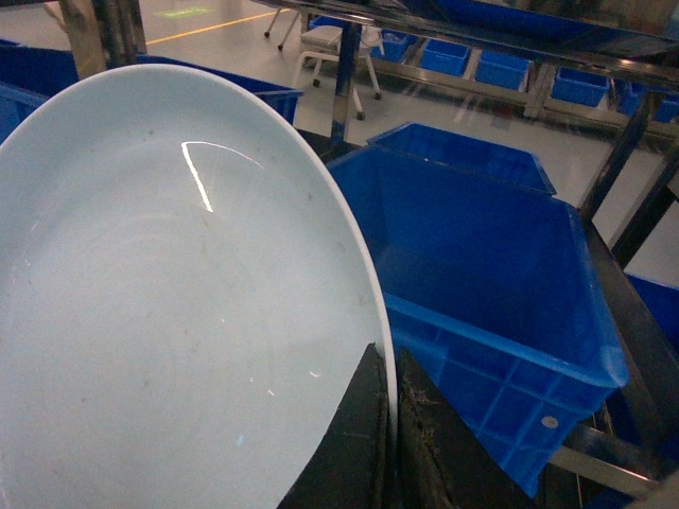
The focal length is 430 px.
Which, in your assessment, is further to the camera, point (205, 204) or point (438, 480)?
point (205, 204)

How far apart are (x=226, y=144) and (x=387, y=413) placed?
8.5cm

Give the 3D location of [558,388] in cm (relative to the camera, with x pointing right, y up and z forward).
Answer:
(13.6, -8.1, 27.0)

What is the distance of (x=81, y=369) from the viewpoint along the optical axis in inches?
5.40

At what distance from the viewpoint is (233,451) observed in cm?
11.5

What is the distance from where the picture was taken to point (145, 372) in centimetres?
13.1

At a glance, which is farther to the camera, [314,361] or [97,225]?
[97,225]

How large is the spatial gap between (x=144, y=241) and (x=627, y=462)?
45.7cm

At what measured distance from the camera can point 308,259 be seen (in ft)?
0.37

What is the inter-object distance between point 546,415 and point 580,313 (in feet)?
0.42

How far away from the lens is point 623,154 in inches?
37.14

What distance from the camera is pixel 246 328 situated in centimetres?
12.0

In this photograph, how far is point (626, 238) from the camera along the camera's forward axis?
98.3 cm

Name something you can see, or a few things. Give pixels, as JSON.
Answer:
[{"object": "blue tray", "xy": [467, 255]}]

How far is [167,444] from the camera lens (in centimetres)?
12.4

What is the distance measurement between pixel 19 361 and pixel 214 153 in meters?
0.10

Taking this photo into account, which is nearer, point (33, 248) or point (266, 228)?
point (266, 228)

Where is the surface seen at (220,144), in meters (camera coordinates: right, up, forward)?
(-0.036, 0.034, 0.122)
